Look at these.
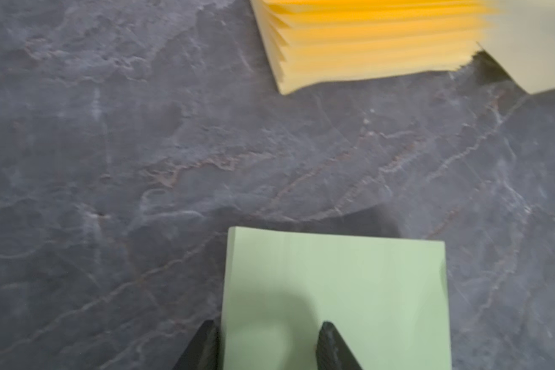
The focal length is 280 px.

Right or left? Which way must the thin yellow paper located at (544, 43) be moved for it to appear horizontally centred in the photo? left
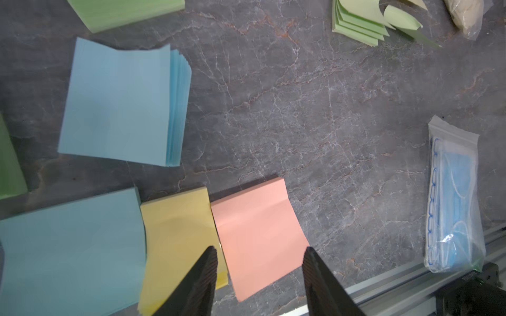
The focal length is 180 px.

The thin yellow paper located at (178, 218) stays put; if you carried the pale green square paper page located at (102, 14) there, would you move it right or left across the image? right
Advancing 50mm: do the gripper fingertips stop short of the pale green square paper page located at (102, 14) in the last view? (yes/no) yes
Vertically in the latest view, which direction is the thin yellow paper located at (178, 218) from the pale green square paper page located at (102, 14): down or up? down
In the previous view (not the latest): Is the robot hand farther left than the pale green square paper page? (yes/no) yes
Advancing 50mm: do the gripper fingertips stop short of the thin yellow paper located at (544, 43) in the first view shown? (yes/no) yes
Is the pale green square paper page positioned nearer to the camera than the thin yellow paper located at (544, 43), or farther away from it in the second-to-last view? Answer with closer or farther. closer
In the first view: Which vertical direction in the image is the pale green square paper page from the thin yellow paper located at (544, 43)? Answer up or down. down
